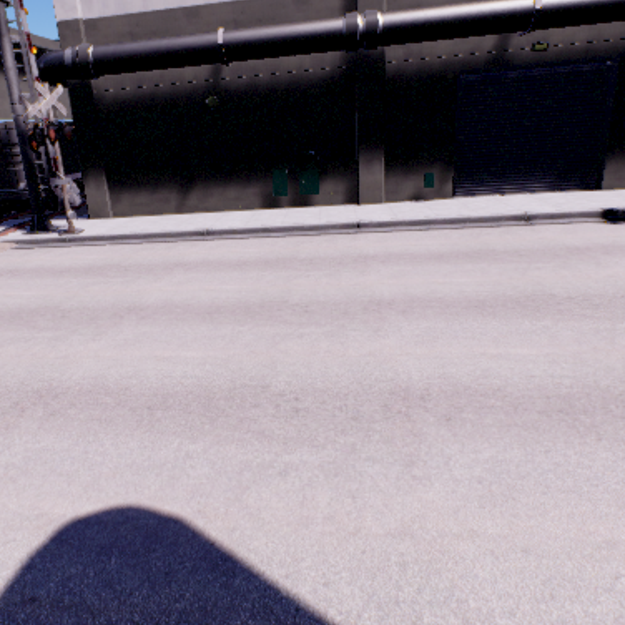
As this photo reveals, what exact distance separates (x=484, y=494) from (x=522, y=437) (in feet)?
3.83

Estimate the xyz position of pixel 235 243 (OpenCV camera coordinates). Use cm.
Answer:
(-252, -217, 1655)

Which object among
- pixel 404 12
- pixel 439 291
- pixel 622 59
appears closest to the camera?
pixel 439 291

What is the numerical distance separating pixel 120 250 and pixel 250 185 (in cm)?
652

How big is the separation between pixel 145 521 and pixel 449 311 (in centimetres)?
683

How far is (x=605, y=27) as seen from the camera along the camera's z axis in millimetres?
19126

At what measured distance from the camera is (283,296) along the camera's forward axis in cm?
1118

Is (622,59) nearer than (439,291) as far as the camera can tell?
No

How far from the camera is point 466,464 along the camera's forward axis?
18.7 ft

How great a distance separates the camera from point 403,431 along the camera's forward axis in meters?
6.27

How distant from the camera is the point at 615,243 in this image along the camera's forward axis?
14363mm

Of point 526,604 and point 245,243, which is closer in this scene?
point 526,604

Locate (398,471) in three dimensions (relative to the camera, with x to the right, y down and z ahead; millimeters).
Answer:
(820, 1605, 5573)

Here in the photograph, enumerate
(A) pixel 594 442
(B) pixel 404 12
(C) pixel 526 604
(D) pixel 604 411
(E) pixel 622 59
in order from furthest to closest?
(E) pixel 622 59
(B) pixel 404 12
(D) pixel 604 411
(A) pixel 594 442
(C) pixel 526 604

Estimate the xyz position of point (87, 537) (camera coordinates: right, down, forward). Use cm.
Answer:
(-205, 204, 458)

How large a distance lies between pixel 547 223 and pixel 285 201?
9.18 meters

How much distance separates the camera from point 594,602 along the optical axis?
4152mm

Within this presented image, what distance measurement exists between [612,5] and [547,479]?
57.9ft

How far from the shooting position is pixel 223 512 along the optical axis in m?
4.93

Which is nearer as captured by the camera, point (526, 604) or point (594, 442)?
point (526, 604)

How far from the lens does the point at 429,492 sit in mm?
5262

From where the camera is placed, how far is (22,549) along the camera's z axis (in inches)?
174

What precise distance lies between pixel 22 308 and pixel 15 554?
7982 millimetres
